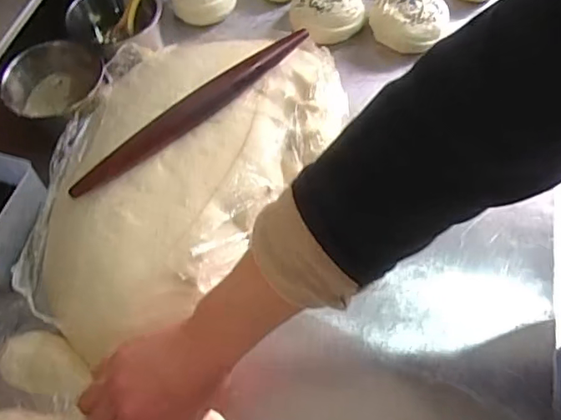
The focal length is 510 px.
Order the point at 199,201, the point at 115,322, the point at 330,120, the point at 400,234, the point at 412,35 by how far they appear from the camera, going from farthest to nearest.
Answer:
the point at 412,35 > the point at 330,120 > the point at 199,201 > the point at 115,322 > the point at 400,234

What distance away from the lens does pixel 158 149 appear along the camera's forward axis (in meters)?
0.580

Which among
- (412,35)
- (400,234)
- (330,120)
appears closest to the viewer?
(400,234)

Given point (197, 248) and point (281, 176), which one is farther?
point (281, 176)

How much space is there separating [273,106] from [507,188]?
36.3cm

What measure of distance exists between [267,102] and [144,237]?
0.225 metres

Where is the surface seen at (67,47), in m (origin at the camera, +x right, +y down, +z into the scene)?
(-0.280, -0.213, 0.661)

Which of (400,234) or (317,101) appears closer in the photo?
(400,234)

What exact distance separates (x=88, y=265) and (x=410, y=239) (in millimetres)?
342

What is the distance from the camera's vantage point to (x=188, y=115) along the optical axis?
1.923 feet

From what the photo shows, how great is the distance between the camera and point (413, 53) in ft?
2.402

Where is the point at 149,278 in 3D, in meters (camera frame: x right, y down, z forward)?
(-0.134, 0.071, 0.522)

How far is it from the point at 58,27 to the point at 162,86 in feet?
0.585

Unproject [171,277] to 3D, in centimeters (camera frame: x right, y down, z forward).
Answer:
(-11.2, 6.9, 52.3)

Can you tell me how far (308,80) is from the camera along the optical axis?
63.7 cm

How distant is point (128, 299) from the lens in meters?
0.513

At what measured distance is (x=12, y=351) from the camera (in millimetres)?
527

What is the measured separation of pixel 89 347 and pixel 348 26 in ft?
1.804

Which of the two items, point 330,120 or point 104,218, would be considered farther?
point 330,120

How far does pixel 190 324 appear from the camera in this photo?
43.8cm

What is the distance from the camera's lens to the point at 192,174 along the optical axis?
1.857ft

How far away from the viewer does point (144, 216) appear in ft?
1.801

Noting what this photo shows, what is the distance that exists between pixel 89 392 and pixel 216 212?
213mm
